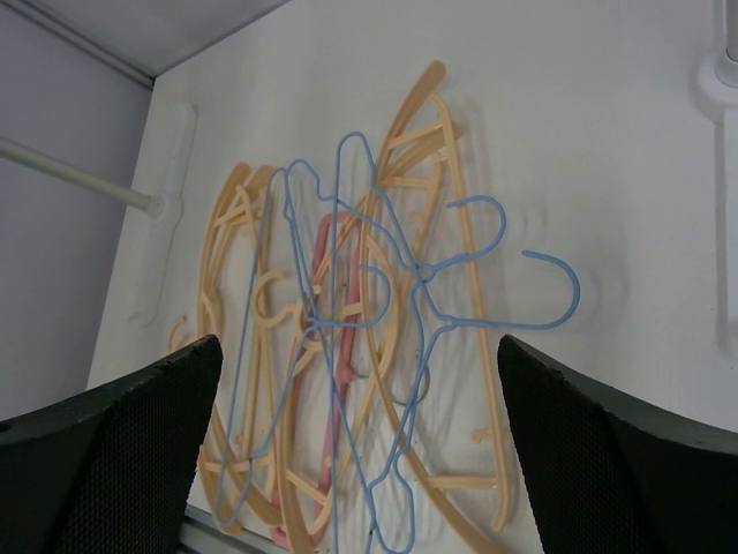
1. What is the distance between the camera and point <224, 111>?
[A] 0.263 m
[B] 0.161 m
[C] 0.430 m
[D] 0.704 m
[D] 0.704 m
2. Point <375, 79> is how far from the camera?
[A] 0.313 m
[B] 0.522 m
[B] 0.522 m
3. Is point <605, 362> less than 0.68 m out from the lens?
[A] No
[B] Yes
[B] Yes
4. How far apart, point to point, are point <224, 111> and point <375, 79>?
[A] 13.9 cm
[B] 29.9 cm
[B] 29.9 cm
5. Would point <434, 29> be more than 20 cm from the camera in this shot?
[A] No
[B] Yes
[B] Yes
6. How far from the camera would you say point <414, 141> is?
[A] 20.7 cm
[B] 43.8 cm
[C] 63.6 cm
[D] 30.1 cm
[B] 43.8 cm
